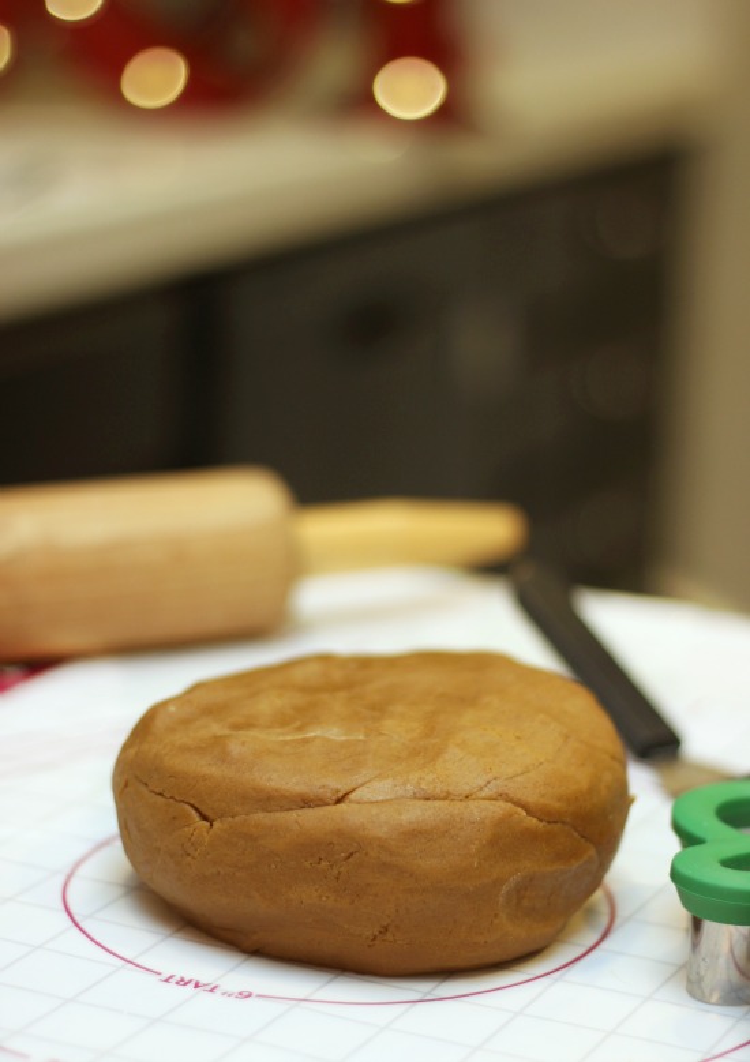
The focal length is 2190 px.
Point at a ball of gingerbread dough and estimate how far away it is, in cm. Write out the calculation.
Pixel: (375, 807)
Edges: (117, 811), (625, 807)
Apparent span = √((625 − 117)² + (811 − 807)²) = 508 px
Physical span ≈ 14.5 cm
Distance from the camera = focal length × physical span ÷ apparent span = 2190 × 14.5 ÷ 508 = 62.5 cm
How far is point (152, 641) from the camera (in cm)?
88.4
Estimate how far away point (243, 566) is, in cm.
88.8
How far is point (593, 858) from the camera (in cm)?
63.4
